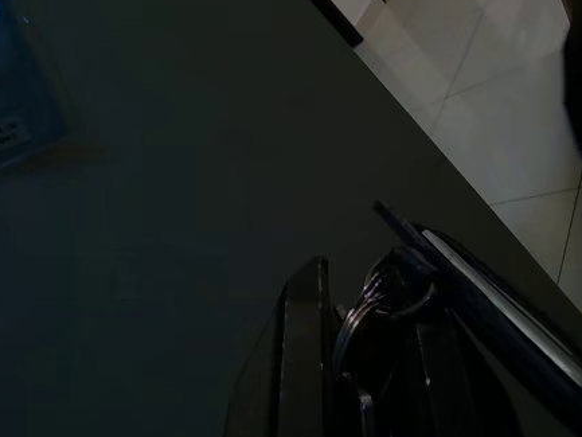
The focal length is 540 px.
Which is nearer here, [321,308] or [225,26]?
[321,308]

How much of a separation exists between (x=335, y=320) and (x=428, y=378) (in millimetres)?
23

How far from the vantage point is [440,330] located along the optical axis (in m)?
0.080

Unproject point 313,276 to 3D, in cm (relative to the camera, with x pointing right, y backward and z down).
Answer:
(0.4, -10.0, 1.1)

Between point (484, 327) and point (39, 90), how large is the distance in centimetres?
23.0

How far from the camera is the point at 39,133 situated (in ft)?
0.805

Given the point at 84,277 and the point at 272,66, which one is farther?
the point at 272,66

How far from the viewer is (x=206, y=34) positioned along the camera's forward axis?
30.7 cm

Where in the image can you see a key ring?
[389,292]

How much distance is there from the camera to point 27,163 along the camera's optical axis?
0.242 m

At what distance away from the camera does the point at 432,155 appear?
410 mm

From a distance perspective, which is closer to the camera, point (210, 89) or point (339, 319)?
point (339, 319)

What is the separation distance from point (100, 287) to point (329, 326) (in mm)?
190

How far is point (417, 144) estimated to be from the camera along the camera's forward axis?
0.401m

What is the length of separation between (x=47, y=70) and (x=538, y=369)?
0.799ft

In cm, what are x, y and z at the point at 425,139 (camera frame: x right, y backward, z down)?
(10.4, -40.8, -6.0)

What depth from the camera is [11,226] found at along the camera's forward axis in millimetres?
235

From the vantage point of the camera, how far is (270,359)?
8.1 cm
